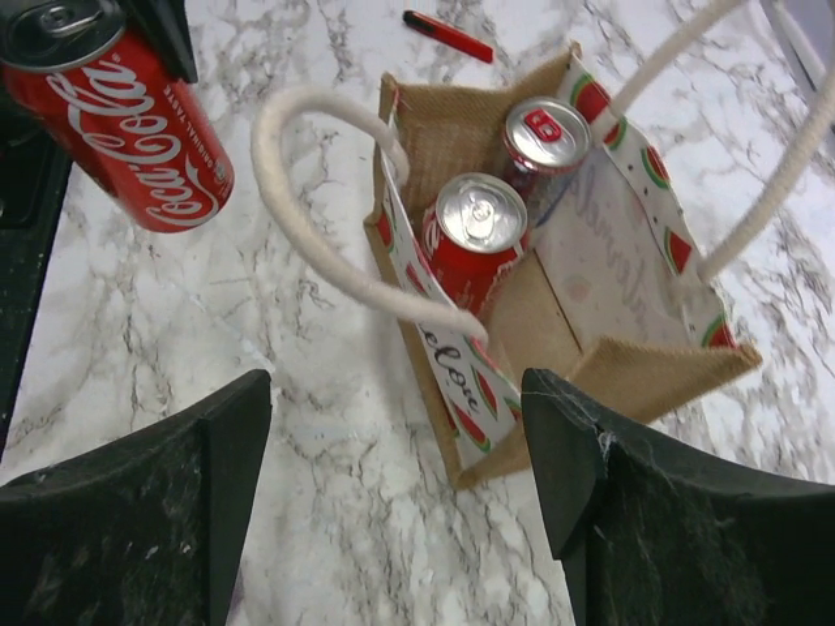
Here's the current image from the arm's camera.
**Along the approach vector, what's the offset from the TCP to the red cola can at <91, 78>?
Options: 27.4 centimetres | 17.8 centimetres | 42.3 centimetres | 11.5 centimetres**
11.5 centimetres

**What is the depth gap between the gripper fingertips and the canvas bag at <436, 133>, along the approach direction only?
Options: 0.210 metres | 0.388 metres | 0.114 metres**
0.210 metres

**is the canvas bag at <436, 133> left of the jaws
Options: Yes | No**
No

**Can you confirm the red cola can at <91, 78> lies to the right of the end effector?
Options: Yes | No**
No

